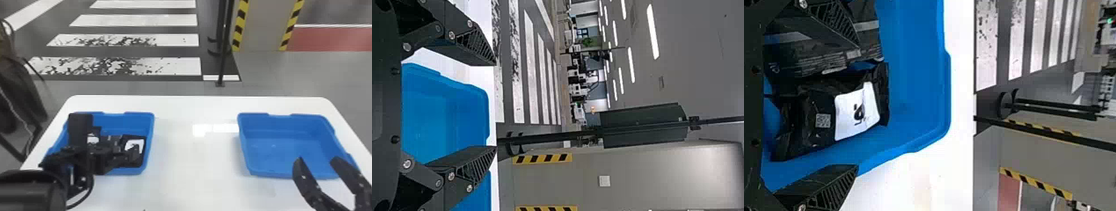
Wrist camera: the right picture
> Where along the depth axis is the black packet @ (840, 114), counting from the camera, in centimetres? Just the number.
21
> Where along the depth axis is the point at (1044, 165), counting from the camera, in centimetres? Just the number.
217
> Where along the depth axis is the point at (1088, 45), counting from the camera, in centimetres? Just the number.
553
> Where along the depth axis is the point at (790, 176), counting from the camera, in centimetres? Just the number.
18
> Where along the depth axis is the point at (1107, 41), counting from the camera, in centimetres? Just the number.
679
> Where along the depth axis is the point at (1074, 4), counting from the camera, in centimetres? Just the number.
424
